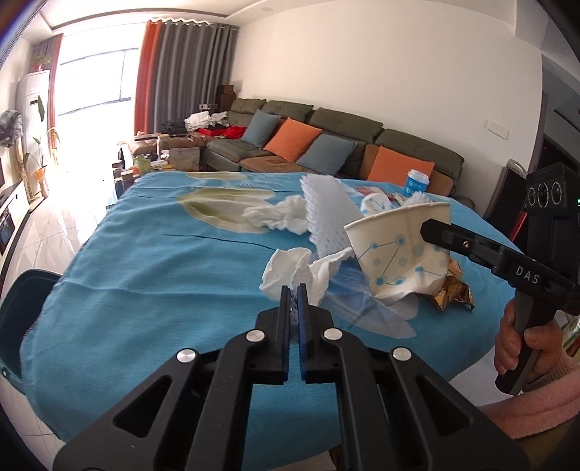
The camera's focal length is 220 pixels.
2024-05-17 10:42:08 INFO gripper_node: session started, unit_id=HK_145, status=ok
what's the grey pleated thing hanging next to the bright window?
It's a long grey curtain.
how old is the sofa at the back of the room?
Can't tell from the photo
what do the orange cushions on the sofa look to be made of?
Fabric
Can you measure the crumpled white tissue @ (290, 270) to the blue flowered tablecloth @ (144, 275)?
13.9 centimeters
Judging from the image, how far is the point at (375, 160) from the point at (345, 94)?
88.0 centimeters
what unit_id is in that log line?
HK_145
